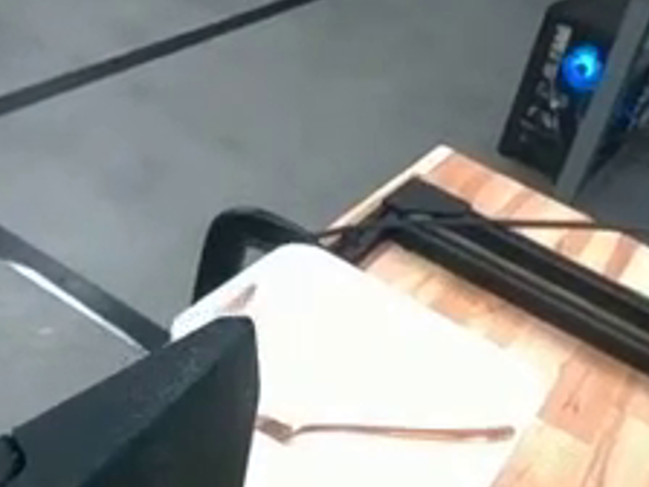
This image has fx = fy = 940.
[INFO] range to point [467, 363]: 0.58 m
[INFO] point [239, 100] camera range: 2.80 m
[INFO] farther from viewpoint point [123, 111] vs point [39, 300]: point [123, 111]
[INFO] farther one between point [76, 436] and point [212, 140]: point [212, 140]
